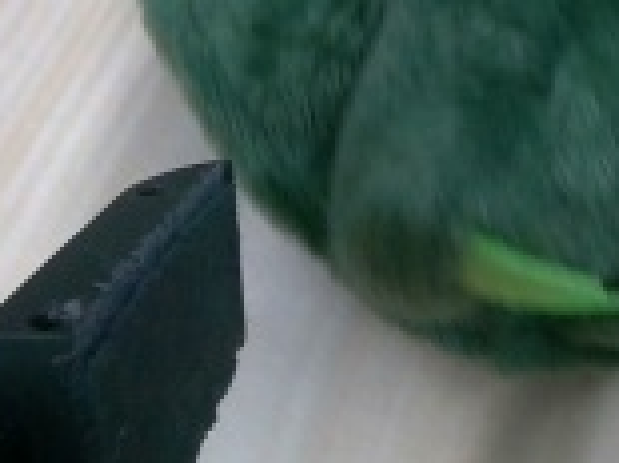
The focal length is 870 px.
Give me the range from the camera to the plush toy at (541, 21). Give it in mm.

111 mm.

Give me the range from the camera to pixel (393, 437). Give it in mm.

177 mm.

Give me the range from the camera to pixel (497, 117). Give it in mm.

111 mm.

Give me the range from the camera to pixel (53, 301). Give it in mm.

75 mm.

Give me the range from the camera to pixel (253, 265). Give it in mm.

196 mm.

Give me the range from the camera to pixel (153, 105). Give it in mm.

215 mm.

